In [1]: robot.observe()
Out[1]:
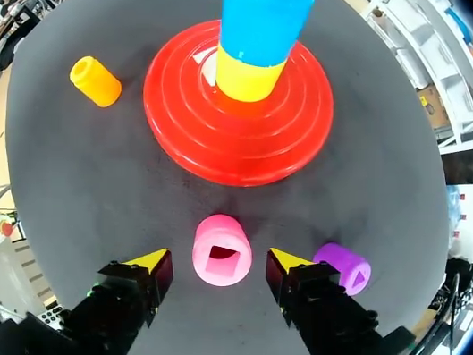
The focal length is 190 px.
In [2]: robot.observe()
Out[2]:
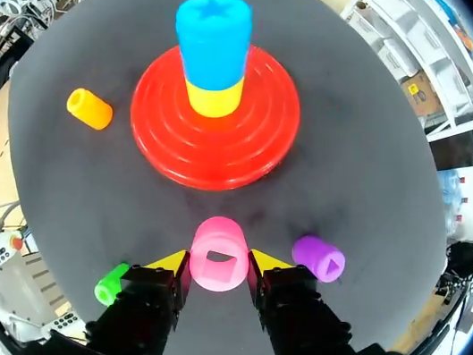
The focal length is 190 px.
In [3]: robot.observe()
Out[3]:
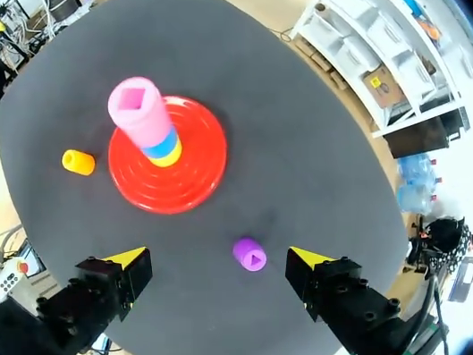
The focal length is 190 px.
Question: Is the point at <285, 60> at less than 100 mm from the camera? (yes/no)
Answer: No.

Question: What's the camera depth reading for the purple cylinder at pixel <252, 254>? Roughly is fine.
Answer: 216 mm.

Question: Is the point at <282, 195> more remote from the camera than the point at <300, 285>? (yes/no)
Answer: Yes.

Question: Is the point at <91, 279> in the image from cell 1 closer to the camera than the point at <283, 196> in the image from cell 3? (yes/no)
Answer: Yes.

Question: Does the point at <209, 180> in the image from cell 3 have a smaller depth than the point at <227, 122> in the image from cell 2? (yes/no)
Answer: No.

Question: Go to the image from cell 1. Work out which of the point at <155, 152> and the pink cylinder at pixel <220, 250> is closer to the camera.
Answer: The pink cylinder at pixel <220, 250>.

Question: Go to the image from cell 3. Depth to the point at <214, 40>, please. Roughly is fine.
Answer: 294 mm.

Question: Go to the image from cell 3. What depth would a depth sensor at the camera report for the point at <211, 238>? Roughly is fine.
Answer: 258 mm.

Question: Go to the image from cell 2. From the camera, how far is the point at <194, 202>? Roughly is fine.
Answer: 176 mm.

